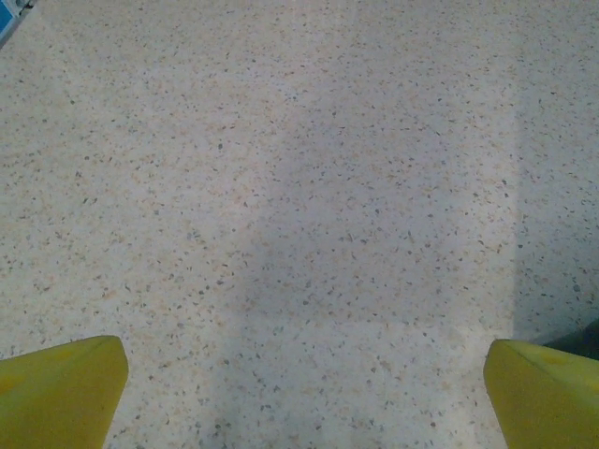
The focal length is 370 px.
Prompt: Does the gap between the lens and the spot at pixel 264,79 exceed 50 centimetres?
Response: no

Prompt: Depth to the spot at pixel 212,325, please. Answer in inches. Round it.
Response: 8 inches

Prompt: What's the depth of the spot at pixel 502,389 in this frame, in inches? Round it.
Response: 3 inches

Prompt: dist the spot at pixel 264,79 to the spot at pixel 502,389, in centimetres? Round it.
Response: 30 centimetres

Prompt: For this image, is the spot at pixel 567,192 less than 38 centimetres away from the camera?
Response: yes

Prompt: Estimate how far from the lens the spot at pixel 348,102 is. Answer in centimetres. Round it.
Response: 30 centimetres

